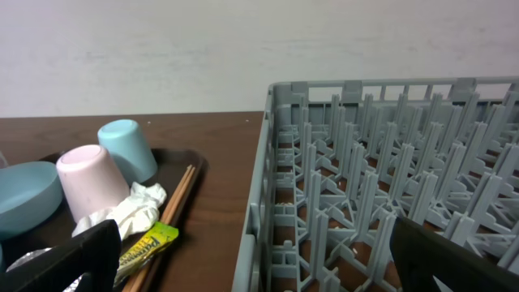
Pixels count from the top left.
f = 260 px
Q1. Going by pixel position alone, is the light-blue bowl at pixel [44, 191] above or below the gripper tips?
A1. above

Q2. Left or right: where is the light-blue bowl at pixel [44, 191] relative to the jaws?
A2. left

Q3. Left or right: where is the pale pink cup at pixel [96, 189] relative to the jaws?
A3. left

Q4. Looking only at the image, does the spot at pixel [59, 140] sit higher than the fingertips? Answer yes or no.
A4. yes

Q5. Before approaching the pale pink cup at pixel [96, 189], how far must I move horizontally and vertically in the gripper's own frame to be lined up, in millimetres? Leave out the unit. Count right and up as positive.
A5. [-196, -108]

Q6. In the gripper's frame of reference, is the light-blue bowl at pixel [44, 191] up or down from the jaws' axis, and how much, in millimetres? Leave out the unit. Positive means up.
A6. -115

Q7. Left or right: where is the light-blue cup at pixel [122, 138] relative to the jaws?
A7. left

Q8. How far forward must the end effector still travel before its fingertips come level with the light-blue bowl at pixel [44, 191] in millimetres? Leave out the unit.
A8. 195

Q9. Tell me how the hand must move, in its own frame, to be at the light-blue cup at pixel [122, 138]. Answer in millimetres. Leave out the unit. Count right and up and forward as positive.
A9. [-190, -72, 263]

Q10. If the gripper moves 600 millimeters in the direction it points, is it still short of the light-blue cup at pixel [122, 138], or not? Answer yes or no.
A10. no

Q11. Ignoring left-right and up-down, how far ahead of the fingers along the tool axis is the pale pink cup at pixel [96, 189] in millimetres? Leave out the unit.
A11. 191

